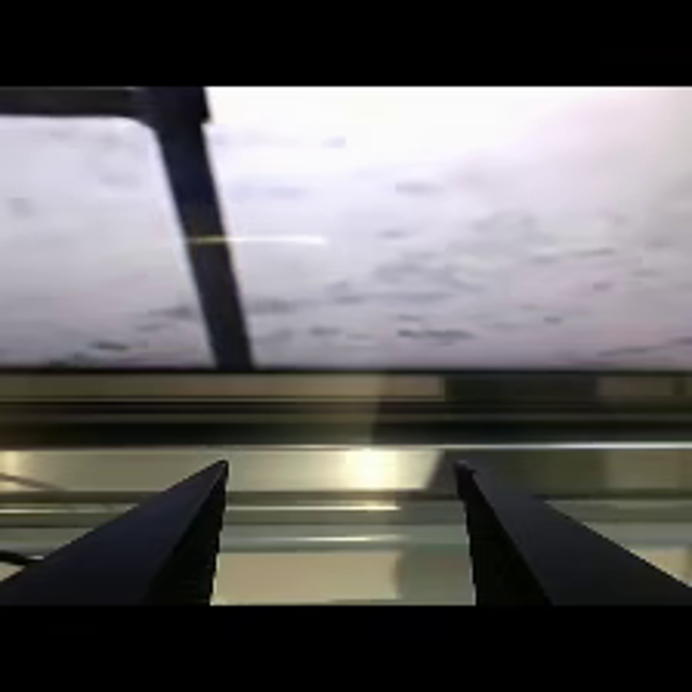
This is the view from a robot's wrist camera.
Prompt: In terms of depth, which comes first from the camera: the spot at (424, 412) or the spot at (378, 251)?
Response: the spot at (378, 251)

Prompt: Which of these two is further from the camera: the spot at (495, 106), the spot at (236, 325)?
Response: the spot at (236, 325)

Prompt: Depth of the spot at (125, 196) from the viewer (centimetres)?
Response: approx. 21.6 cm

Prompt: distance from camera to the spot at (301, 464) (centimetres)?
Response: approx. 29.3 cm

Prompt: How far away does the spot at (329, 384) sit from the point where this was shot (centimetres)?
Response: approx. 26.6 cm

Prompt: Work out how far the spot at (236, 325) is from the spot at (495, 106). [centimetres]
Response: approx. 10.7 cm

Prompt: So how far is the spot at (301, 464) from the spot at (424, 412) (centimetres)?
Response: approx. 5.4 cm

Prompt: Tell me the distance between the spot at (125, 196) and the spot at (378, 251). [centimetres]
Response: approx. 7.7 cm

